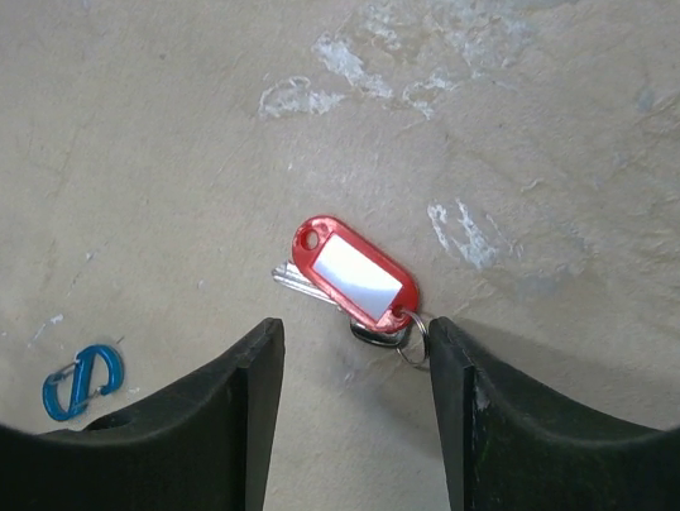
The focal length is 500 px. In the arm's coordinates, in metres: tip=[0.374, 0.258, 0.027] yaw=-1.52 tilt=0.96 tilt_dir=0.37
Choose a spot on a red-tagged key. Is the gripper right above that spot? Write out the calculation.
Red-tagged key: pixel (367, 283)
Going straight down, the gripper lands at: (371, 323)
Offset right in the image: about -0.002 m
Offset up in the image: about 0.012 m
Image right, in the arm's axes = (cos(yaw), sin(yaw)) = (cos(-1.52), sin(-1.52)) = (0.051, -0.999)
Image up, in the arm's axes = (-sin(yaw), cos(yaw)) = (0.999, 0.051)
Move = offset right * image right + offset up * image up = -0.002 * (0.051, -0.999) + 0.012 * (0.999, 0.051) = (0.012, 0.003) m
New position = tip + move = (0.374, 0.258) + (0.012, 0.003) = (0.386, 0.261) m
Distance to move = sqrt(0.012^2 + 0.003^2) = 0.012 m
Lined up (within 0.02 m)? 0.012 < 0.02, so yes
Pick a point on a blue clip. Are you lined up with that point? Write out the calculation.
Blue clip: pixel (80, 368)
Going straight down, the gripper lands at: (371, 323)
Offset right in the image: about -0.136 m
Offset up in the image: about -0.024 m
Image right, in the arm's axes = (cos(yaw), sin(yaw)) = (cos(-1.52), sin(-1.52)) = (0.051, -0.999)
Image up, in the arm's axes = (-sin(yaw), cos(yaw)) = (0.999, 0.051)
Move = offset right * image right + offset up * image up = -0.136 * (0.051, -0.999) + (-0.024) * (0.999, 0.051) = (-0.031, 0.135) m
New position = tip + move = (0.374, 0.258) + (-0.031, 0.135) = (0.343, 0.393) m
Distance to move = sqrt((-0.031)^2 + 0.135^2) = 0.139 m
Lined up (within 0.02 m)? 0.139 >= 0.02, so no
